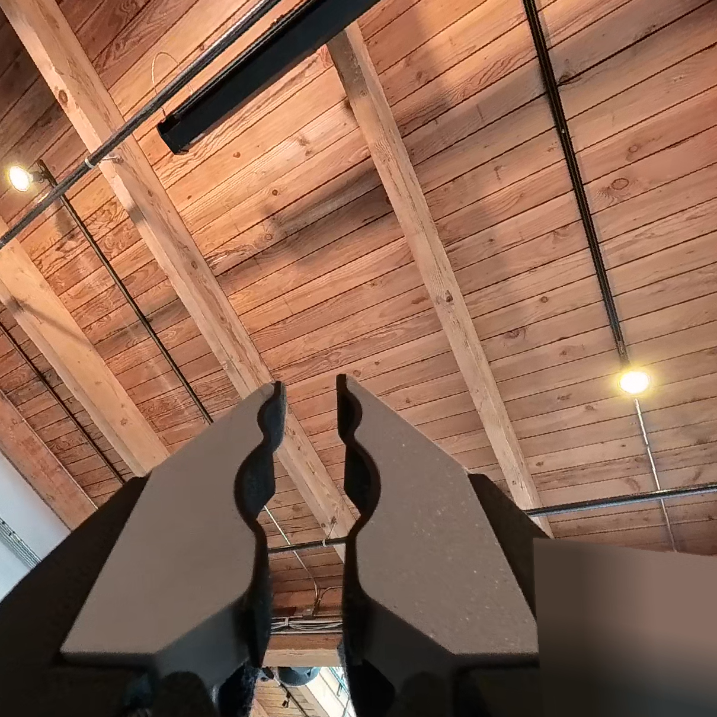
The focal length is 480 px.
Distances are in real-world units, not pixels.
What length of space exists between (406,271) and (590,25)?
1.10m

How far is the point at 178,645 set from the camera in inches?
2.27

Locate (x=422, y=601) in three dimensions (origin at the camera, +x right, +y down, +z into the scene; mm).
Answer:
(9, 36, 67)

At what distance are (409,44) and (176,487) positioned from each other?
2.44 m

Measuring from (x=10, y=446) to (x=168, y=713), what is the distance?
475.8 centimetres

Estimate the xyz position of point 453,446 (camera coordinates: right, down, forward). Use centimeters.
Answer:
(55.2, 56.4, 290.4)

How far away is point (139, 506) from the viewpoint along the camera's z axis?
8.1 cm

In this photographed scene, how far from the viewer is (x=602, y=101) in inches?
82.45

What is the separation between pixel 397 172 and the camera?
209.7cm

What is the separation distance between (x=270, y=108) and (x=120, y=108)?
2.822 feet

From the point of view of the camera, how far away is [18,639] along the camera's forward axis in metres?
0.06

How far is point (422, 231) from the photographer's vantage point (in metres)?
2.17

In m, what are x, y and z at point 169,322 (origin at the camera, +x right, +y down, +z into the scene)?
(-1.245, -0.203, 3.051)

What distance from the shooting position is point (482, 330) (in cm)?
257.6

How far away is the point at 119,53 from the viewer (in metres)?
2.48

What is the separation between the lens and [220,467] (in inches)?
3.64
